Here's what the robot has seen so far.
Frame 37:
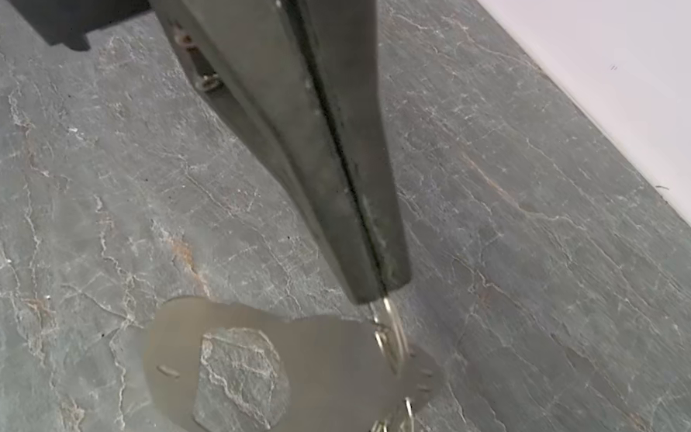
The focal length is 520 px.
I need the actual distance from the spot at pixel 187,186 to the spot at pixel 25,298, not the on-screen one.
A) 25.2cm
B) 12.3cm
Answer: B)
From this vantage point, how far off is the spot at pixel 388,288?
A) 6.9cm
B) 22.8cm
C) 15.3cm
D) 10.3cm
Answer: D)
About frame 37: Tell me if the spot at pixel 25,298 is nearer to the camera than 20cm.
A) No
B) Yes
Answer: A)
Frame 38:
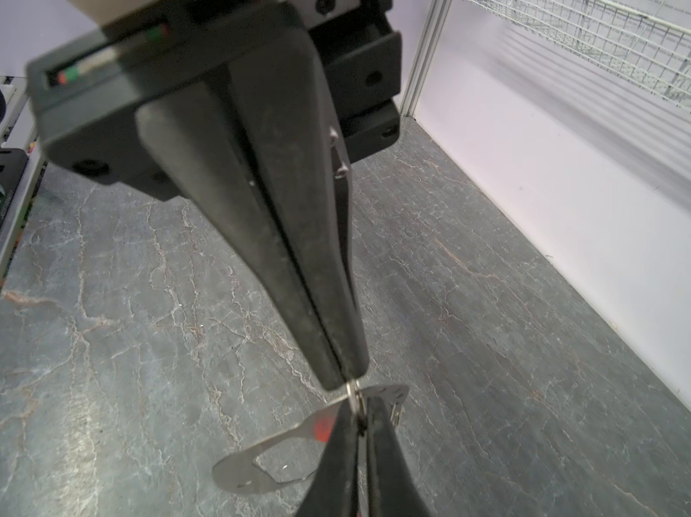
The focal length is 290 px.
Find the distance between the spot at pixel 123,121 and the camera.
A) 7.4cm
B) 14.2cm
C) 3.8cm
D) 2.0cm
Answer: A)
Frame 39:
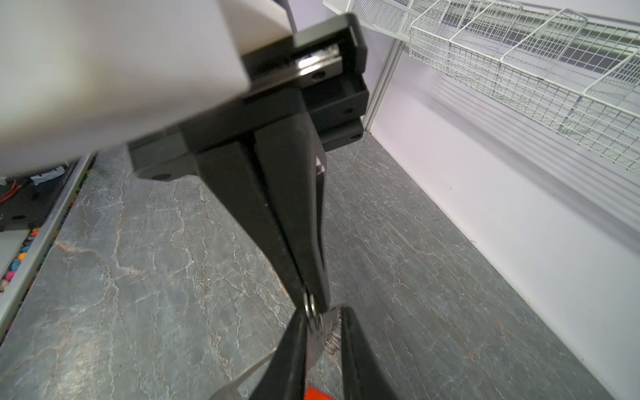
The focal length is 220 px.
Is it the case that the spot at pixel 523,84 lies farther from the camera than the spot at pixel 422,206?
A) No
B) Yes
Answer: A)
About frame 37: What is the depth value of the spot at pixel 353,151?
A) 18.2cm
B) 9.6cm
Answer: B)
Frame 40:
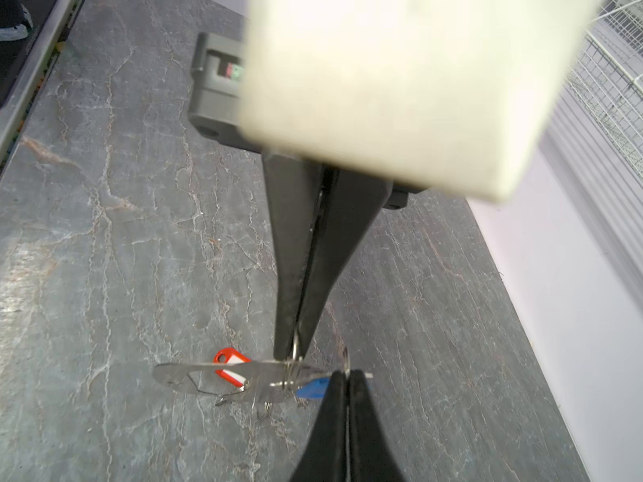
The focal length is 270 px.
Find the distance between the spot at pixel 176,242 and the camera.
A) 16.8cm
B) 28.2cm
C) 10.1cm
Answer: B)
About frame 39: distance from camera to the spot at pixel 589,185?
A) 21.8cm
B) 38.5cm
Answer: B)
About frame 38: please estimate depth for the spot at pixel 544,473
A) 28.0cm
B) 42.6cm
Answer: A)
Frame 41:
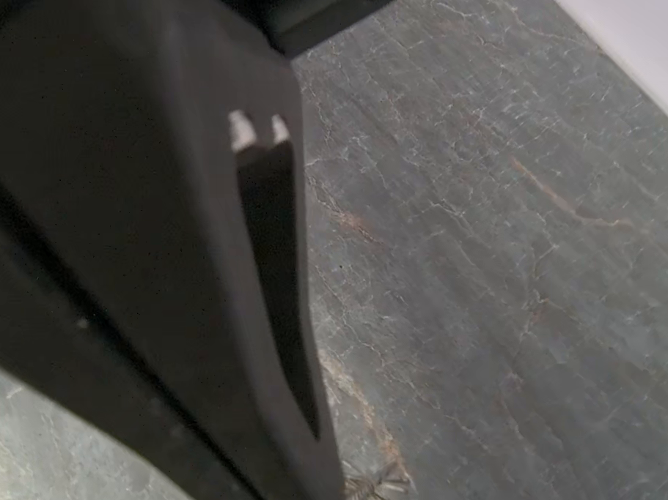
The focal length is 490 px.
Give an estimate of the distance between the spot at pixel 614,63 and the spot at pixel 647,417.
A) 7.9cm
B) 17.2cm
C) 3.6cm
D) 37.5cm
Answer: D)
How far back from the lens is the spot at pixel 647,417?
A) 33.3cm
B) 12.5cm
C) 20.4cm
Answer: A)
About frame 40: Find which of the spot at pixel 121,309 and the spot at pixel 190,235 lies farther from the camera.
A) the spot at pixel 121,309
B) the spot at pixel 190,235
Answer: B)
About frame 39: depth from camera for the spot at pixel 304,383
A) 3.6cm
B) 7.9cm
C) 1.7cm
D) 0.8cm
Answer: B)
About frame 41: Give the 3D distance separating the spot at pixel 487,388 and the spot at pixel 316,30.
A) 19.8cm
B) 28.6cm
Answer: B)
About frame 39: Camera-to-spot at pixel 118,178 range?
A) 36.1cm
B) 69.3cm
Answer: A)
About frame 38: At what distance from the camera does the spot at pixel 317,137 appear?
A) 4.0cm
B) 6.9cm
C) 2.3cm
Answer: B)
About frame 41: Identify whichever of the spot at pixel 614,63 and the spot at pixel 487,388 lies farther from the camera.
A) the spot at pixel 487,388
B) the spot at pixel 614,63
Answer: B)
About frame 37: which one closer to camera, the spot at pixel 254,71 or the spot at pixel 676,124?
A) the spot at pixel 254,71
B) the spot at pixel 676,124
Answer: A)
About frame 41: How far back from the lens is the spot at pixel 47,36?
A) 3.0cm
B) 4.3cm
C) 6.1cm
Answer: B)
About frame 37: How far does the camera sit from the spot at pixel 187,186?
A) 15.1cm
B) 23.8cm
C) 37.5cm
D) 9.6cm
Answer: C)
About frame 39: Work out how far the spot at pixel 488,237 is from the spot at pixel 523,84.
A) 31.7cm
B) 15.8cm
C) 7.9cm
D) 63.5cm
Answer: A)
